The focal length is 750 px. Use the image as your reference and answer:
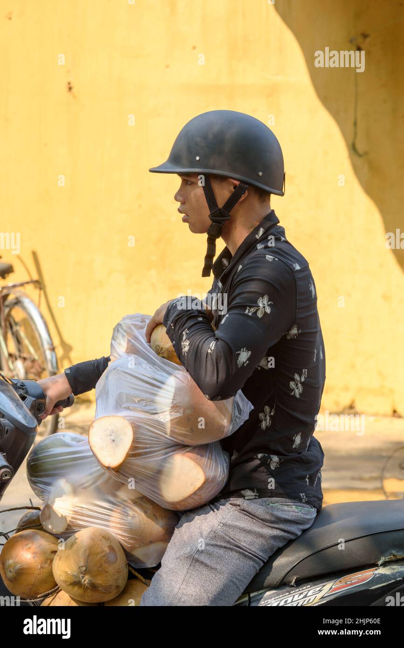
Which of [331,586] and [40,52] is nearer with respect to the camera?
[331,586]

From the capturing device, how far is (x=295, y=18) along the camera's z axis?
21.2ft

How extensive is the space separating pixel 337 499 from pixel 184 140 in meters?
3.57

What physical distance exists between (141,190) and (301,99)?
1.65 meters

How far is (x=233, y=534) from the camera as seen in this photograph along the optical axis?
1974mm

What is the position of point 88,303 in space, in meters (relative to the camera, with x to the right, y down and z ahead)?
(-1.07, -0.19, 7.05)

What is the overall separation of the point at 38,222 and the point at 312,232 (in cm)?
258

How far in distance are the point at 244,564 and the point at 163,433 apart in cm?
40

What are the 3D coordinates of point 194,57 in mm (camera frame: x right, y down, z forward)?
(-68, -2367, 6637)

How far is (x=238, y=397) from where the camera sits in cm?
199

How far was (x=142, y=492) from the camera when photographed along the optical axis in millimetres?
2041

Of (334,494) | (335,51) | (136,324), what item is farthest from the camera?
(335,51)

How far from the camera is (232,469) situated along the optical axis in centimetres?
207

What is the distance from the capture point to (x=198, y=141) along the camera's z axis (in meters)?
2.10

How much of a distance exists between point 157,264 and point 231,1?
93.7 inches

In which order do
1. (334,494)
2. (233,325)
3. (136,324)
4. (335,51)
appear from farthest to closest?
(335,51), (334,494), (136,324), (233,325)

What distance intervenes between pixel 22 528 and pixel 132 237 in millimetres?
4932

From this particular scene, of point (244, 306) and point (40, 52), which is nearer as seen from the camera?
point (244, 306)

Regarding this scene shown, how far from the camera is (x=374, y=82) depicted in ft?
21.3

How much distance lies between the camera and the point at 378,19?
638cm

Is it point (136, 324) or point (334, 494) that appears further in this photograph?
point (334, 494)

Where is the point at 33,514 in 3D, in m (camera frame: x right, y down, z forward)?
(-0.51, 0.58, 2.26)

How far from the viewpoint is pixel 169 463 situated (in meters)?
1.97
